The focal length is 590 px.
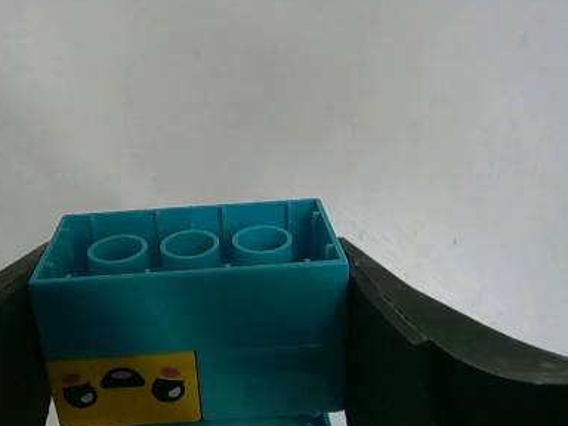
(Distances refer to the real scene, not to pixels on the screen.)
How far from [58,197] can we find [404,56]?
20.9 cm

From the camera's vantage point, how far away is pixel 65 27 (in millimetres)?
317

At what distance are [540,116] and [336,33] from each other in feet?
0.405

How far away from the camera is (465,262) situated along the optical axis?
32.6 centimetres

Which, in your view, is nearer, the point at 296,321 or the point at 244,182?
the point at 296,321

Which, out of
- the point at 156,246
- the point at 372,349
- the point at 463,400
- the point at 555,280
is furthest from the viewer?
the point at 555,280

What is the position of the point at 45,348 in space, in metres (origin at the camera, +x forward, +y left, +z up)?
(0.117, 0.049, -0.028)

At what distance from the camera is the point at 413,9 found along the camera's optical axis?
1.119ft

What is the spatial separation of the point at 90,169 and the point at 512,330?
0.787 feet

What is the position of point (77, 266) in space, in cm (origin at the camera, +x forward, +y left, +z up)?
(13.3, 4.8, -1.3)

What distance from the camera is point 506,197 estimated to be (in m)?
0.333

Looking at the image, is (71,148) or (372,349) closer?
(372,349)

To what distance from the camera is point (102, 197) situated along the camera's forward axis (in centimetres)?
30.8

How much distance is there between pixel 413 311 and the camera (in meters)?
0.098

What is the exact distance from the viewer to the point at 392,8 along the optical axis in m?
0.340

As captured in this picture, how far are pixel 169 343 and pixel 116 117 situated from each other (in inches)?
8.79

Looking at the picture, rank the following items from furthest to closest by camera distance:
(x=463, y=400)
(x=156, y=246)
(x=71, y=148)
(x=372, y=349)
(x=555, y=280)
(x=555, y=280), (x=71, y=148), (x=156, y=246), (x=372, y=349), (x=463, y=400)

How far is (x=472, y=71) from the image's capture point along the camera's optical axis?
1.116 ft

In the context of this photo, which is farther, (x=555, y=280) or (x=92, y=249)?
(x=555, y=280)

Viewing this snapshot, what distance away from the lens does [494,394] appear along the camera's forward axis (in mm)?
60

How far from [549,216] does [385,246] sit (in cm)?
9.2

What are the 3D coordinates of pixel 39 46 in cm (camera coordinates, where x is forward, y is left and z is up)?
(31.3, 13.9, 9.4)

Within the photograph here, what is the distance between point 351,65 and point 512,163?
10.4cm
